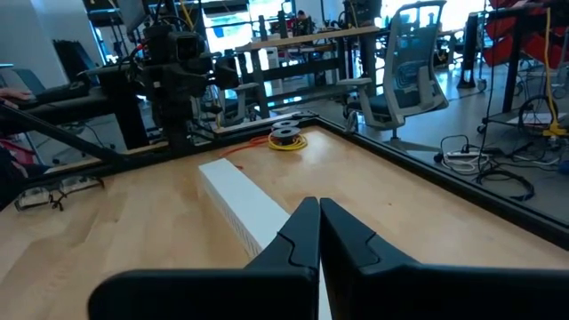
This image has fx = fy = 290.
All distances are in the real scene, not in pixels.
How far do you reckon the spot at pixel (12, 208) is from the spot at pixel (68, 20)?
484.1 cm
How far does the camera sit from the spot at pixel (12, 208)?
56.9 cm
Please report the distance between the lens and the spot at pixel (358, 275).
5.8 cm
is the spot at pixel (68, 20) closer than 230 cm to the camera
no
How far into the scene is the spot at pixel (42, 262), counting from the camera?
39.8 cm
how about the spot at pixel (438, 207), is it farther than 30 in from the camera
no
